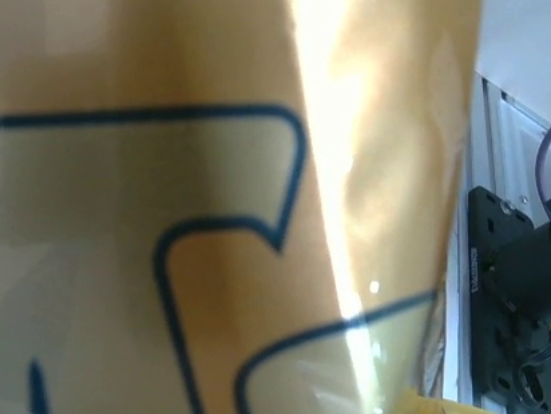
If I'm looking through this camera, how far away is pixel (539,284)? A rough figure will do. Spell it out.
thirty-eight centimetres
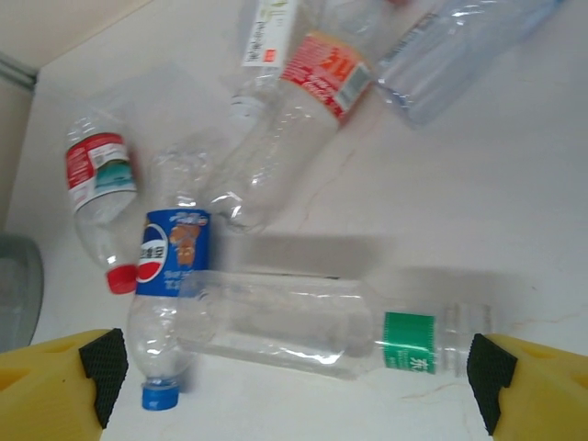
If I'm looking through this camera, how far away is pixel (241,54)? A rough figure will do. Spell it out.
thirty-two centimetres
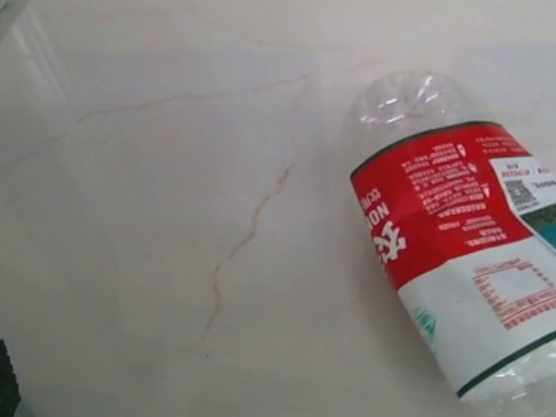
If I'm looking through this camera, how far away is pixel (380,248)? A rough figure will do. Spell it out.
twenty-two centimetres
